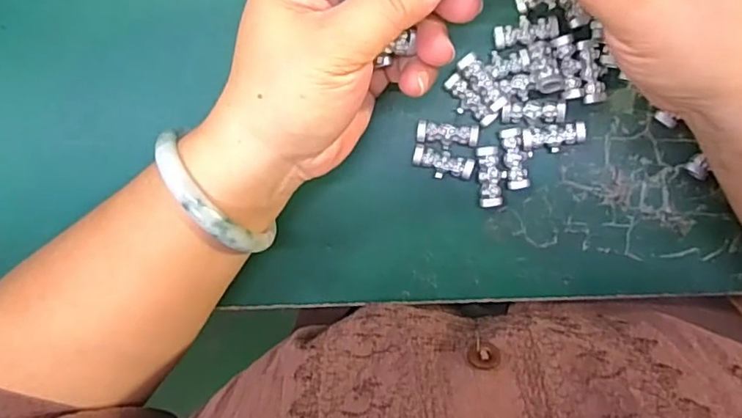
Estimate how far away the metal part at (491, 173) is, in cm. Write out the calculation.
Edges: (490, 146), (493, 208)
True size ≈ 3.1 cm
Size in pixels = √((493 − 490)² + (208 − 146)²) = 62 px
Focal length ≈ 570 px
Distance from the camera = focal length × true size / size in pixels = 570 × 3.1 / 62 = 28.5 cm
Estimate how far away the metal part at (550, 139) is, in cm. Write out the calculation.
Edges: (522, 141), (586, 135)
True size ≈ 3.1 cm
Size in pixels = √((586 − 522)² + (141 − 135)²) = 64 px
Distance from the camera = focal length × true size / size in pixels = 570 × 3.1 / 64 = 27.6 cm
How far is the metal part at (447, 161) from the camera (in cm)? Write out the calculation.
Edges: (412, 155), (472, 173)
True size ≈ 3.1 cm
Size in pixels = √((472 − 412)² + (173 − 155)²) = 63 px
Distance from the camera = focal length × true size / size in pixels = 570 × 3.1 / 63 = 28.0 cm
